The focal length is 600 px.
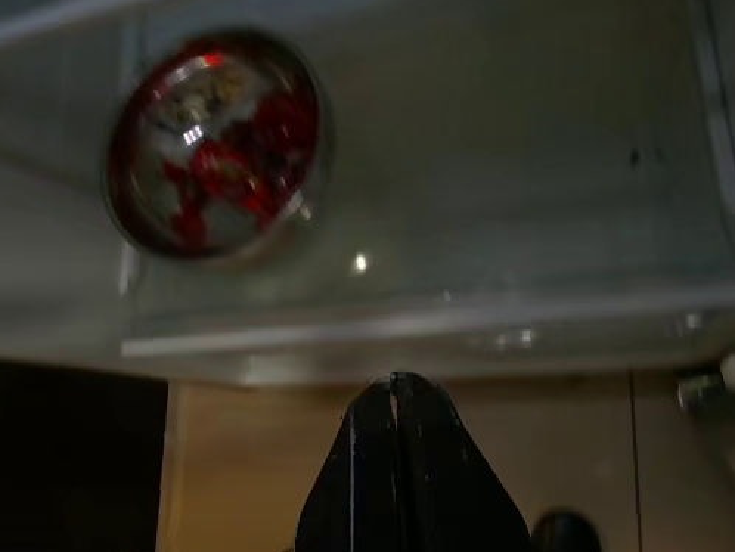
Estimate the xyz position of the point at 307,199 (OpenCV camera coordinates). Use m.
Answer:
(-0.040, -0.051, 0.401)

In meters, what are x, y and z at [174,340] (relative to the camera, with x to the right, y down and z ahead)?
(-0.154, 0.051, 0.470)

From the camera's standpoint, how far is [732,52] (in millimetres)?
370

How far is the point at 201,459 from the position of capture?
0.809 meters

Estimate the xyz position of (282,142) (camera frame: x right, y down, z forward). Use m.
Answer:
(-0.060, -0.095, 0.425)

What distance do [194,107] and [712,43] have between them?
354 mm

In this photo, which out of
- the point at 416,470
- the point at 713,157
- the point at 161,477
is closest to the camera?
the point at 416,470

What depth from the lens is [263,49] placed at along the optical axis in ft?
1.390

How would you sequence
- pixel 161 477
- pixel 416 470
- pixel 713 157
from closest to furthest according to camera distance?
1. pixel 416 470
2. pixel 713 157
3. pixel 161 477

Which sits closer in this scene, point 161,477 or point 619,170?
point 619,170

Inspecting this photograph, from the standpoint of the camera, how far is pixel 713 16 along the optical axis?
0.393 m

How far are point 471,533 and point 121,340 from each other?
1.586 ft

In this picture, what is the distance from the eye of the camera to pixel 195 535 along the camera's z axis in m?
0.785

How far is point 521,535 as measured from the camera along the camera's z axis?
2.77 inches

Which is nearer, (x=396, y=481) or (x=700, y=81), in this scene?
(x=396, y=481)

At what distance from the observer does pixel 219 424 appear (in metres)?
0.812

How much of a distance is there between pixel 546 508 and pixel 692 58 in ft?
1.526

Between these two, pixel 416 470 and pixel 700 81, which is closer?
pixel 416 470

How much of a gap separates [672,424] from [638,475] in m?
0.065

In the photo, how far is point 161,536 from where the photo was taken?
0.799m

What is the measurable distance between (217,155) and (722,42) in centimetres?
34.1

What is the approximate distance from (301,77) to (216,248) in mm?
131

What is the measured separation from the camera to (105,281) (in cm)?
50.1
